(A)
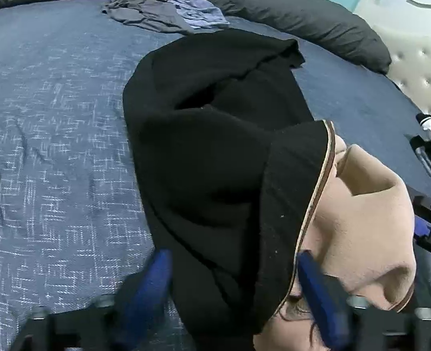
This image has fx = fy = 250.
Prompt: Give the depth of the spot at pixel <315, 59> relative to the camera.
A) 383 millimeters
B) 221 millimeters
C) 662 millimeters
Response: C) 662 millimeters

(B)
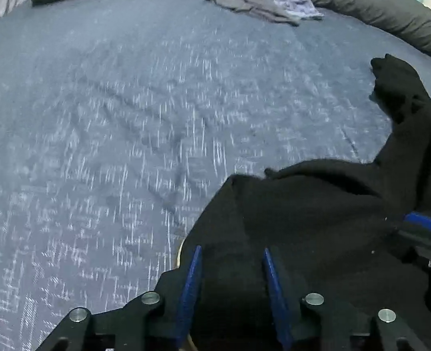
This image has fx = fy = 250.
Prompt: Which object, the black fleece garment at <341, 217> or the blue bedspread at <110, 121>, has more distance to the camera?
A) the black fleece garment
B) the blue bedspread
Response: B) the blue bedspread

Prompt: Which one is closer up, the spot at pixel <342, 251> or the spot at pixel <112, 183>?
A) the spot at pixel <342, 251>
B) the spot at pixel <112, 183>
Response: A) the spot at pixel <342, 251>

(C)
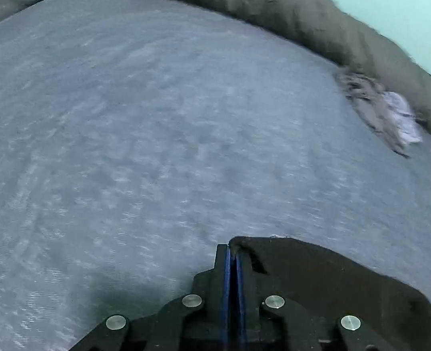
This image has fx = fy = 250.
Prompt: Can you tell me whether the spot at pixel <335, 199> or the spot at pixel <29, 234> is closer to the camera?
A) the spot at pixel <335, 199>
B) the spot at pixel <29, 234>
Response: B) the spot at pixel <29, 234>

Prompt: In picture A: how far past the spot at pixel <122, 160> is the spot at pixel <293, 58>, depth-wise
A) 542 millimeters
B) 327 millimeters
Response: B) 327 millimeters

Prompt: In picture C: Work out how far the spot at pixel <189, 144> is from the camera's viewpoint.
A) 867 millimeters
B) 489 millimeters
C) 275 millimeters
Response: C) 275 millimeters

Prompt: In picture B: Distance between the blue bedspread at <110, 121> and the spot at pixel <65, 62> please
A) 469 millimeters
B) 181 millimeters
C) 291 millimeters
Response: B) 181 millimeters

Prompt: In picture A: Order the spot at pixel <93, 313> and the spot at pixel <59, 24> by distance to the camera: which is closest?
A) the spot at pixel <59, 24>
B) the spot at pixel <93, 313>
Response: B) the spot at pixel <93, 313>

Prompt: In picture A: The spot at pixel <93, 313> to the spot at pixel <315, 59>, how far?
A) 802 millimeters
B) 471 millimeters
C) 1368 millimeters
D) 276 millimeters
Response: A) 802 millimeters

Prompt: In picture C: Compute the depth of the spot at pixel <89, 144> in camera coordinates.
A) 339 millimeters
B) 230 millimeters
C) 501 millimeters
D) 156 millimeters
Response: B) 230 millimeters

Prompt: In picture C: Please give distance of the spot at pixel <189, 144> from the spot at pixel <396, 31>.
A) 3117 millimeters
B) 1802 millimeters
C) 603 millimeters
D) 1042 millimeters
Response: D) 1042 millimeters

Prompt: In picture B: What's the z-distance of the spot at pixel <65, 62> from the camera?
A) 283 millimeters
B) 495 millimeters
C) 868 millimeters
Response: A) 283 millimeters

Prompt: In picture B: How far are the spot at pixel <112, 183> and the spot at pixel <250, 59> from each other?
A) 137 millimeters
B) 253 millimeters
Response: B) 253 millimeters

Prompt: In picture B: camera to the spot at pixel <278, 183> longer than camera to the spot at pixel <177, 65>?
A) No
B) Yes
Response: A) No

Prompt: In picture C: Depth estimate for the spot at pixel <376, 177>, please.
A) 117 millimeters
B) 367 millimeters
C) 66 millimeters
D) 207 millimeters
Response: B) 367 millimeters

